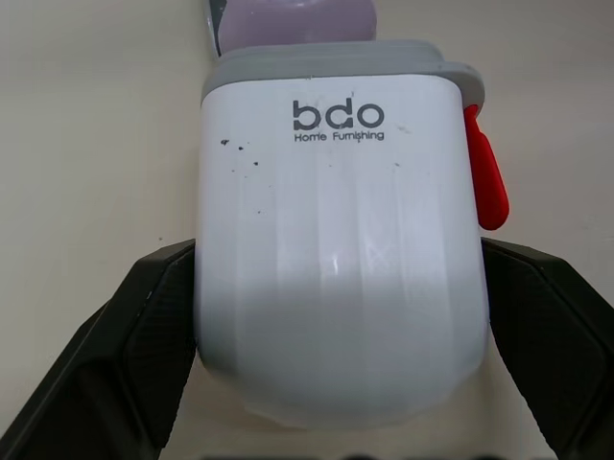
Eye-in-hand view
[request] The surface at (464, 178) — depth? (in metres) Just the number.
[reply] 0.080
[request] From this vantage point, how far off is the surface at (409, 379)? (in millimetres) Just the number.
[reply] 69
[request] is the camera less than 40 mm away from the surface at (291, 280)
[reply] Nope
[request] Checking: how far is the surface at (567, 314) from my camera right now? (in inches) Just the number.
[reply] 2.5
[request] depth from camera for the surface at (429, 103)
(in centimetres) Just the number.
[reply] 8.3
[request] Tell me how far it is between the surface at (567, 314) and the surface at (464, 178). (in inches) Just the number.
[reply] 1.3
